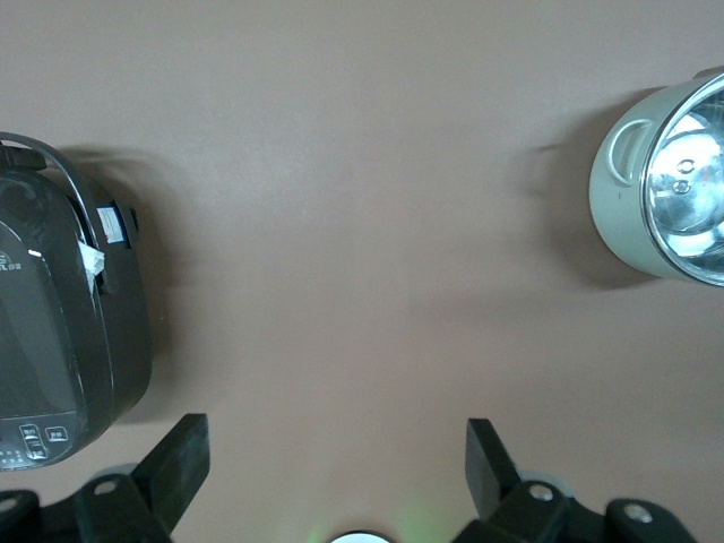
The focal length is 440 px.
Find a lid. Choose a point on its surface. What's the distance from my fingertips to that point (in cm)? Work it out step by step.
Where the fingertips would meet: at (338, 442), depth ~ 16.4 cm
Lid: at (684, 169), depth ~ 56.1 cm
Ahead = object depth - fingertip depth = 56.1 - 16.4 = 39.7 cm
Right of the fingertips ~ 42.3 cm
Down from the fingertips ~ -20.1 cm
Total distance = sqrt(ahead**2 + right**2 + down**2) = sqrt(39.7**2 + 42.3**2 + (-20.1)**2) = 61.4 cm
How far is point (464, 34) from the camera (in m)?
0.573
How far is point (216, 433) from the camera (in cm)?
67.9
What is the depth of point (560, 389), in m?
0.657
